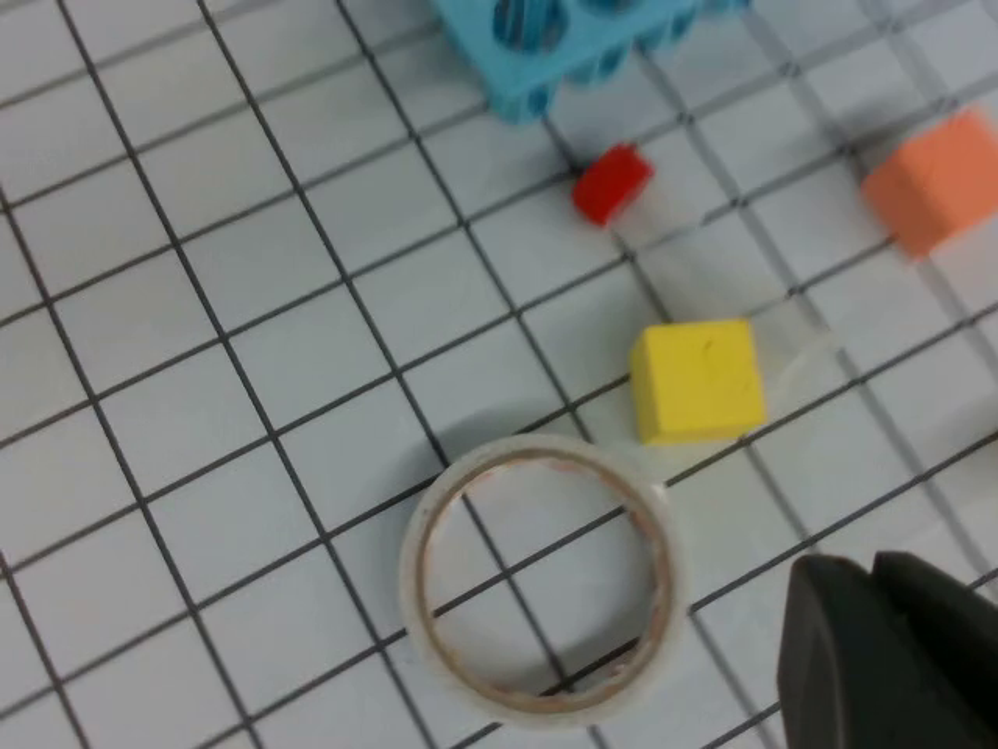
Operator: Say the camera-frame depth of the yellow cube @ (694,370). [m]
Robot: Approximately 0.311 m
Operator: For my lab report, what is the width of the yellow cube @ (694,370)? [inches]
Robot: Approximately 1.7 in
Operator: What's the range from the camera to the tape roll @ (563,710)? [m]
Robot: Approximately 0.301 m
